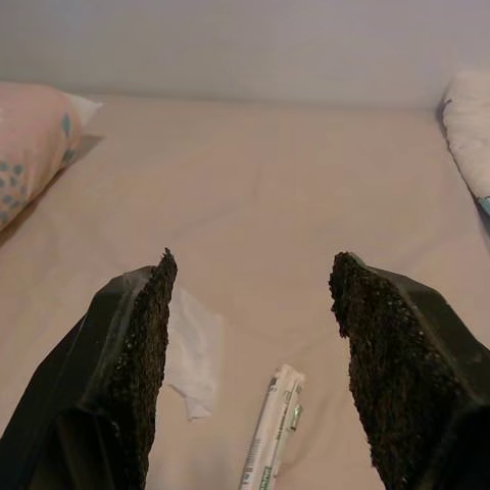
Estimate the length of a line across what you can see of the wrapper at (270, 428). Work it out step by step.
Real size ≈ 3.0 cm
Endpoints: (257, 425), (288, 434)
Size in pixels = √((288 - 257)² + (434 - 425)²) = 32 px
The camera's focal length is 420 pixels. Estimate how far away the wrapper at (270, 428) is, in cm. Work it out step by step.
Distance = focal length × real size / size in pixels = 420 × 3.0 / 32 = 39.4 cm
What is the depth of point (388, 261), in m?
0.556
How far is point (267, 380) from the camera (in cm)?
43.1
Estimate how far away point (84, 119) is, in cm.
72.1
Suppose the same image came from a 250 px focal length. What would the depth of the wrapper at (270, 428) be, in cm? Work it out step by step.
Distance = focal length × real size / size in pixels = 250 × 3.0 / 32 = 23.4 cm
